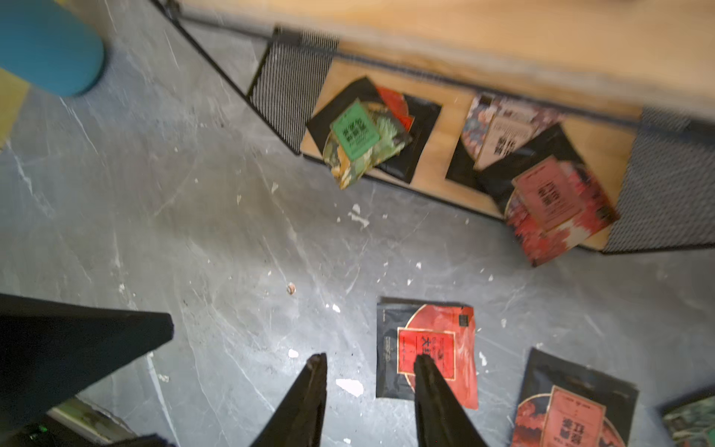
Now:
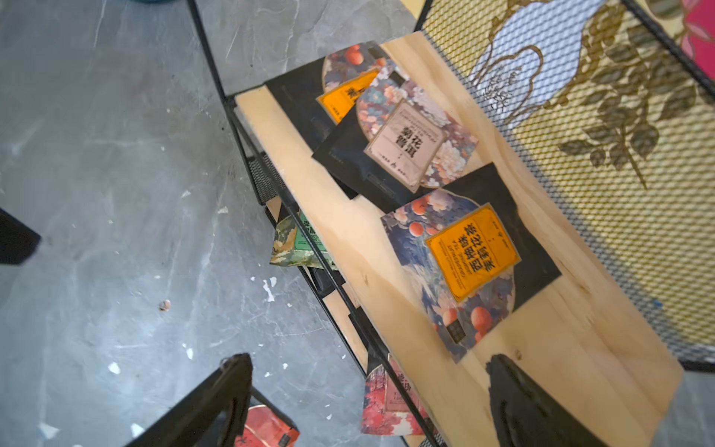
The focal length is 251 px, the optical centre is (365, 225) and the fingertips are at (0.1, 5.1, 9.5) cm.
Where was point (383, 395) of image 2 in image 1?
[533, 221]
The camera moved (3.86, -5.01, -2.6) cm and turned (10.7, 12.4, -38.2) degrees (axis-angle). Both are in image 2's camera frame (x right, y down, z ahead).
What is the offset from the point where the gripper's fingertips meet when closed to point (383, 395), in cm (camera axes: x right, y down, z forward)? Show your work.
Match in image 1: (533, 221)
Lens distortion: small, but non-square pixels can throw off triangulation
Depth ~ 24.8 cm
Right of the camera ~ 1.7 cm
Down from the camera ~ 15.6 cm
From the fingertips = (right, down, depth) - fingertips = (1.7, 15.6, 24.8) - (0.1, 5.1, 9.5) = (1.6, 10.5, 15.3) cm
Between the fingers? no
